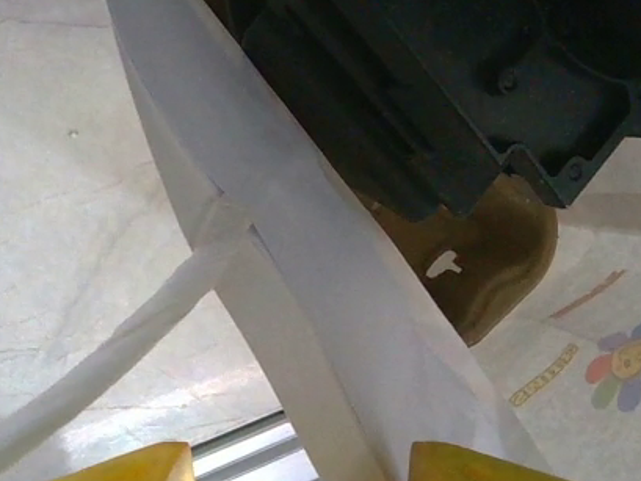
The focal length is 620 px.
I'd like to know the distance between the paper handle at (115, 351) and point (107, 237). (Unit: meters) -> 0.058 metres.
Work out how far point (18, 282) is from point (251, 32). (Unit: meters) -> 0.225 metres.
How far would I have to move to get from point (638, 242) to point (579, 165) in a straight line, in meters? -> 0.333 metres.
